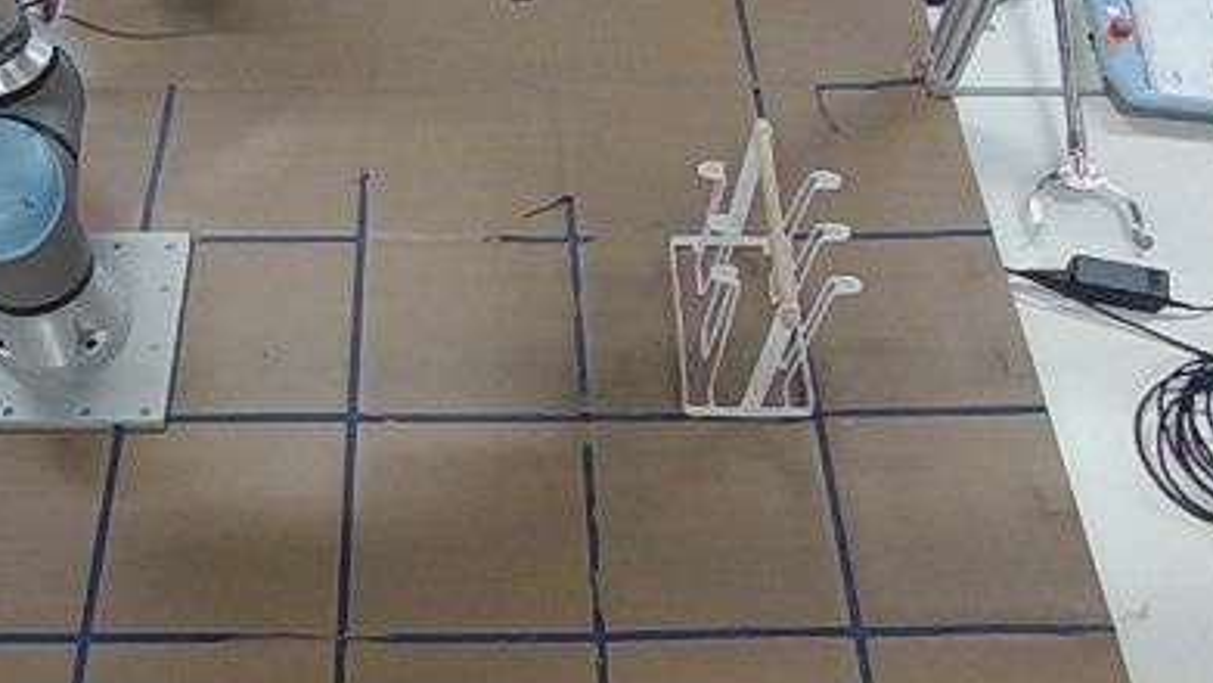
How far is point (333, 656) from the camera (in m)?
1.053
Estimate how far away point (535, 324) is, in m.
1.236
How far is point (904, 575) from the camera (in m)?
1.086
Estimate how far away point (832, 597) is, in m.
1.076
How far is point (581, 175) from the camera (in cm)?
134.6
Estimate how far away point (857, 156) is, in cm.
135.2
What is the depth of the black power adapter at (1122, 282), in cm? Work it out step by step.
Real size ≈ 11.4 cm
Edge pixels: (1073, 275), (1171, 289)
Apparent size = sqrt((1171 - 1073)^2 + (289 - 275)^2) = 99 px
Focal length ≈ 1140 px
Depth = focal length * real size / apparent size = 1140 * 11.4 / 99 = 131.3 cm
